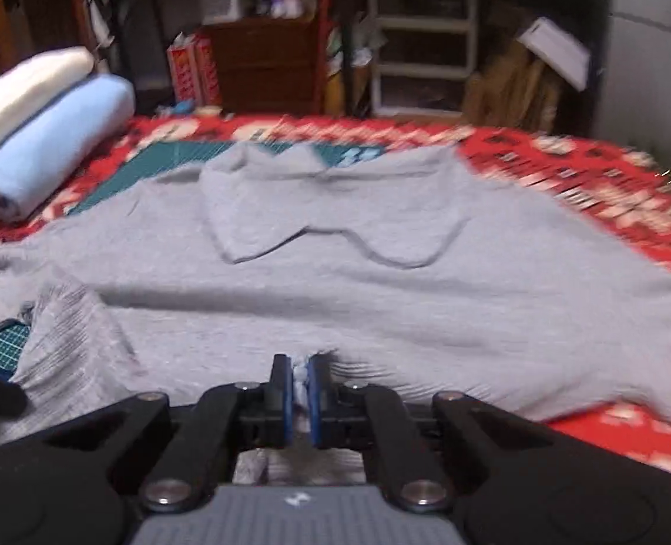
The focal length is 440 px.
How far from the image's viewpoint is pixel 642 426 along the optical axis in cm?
19.1

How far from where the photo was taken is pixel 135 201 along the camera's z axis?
1.277 feet

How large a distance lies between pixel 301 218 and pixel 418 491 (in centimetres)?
30.1

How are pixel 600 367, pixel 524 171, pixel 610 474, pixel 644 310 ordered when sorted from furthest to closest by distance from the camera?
pixel 524 171 → pixel 644 310 → pixel 600 367 → pixel 610 474

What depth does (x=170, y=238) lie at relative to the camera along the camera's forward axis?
1.120ft

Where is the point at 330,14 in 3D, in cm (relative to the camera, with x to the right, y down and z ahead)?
(-0.1, -100.5, 149.3)

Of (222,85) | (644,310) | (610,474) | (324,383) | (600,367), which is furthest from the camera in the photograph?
(222,85)

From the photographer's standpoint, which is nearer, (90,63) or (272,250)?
(272,250)

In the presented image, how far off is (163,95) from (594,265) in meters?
2.507

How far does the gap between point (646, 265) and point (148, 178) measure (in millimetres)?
472

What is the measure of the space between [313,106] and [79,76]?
133.0cm

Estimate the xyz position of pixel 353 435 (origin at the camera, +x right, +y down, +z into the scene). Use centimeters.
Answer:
(0.4, 3.6, 9.3)

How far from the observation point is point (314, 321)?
26.8 centimetres

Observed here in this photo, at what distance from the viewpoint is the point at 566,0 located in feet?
4.067

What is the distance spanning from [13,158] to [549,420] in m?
0.540

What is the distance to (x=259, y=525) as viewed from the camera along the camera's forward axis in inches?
1.98

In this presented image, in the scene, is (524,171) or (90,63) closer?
(524,171)

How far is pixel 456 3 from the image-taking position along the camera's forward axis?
153.9cm

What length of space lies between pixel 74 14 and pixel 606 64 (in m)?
2.275

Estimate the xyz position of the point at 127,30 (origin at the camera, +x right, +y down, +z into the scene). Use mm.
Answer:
(-1196, -1425, 2058)

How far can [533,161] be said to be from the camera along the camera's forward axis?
437mm

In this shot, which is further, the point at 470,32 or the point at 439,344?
the point at 470,32

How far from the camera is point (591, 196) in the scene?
14.84 inches
